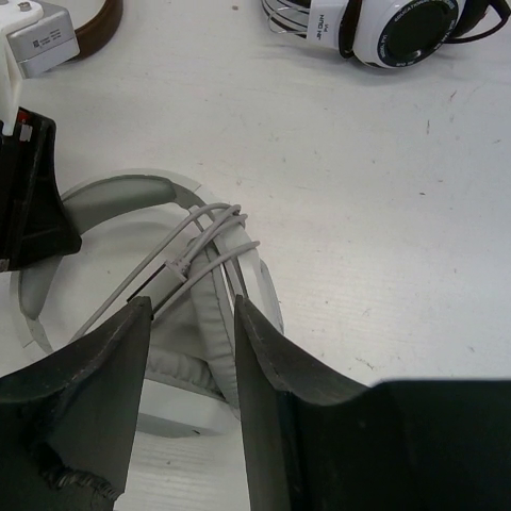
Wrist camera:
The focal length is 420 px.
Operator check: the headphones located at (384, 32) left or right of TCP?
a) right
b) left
a
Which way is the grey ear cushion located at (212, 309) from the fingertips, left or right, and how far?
right 0.8 centimetres
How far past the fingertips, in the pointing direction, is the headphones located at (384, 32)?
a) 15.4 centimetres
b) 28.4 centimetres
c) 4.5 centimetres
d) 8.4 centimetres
b
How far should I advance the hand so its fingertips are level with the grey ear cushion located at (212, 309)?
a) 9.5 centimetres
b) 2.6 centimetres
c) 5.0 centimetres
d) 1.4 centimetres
c
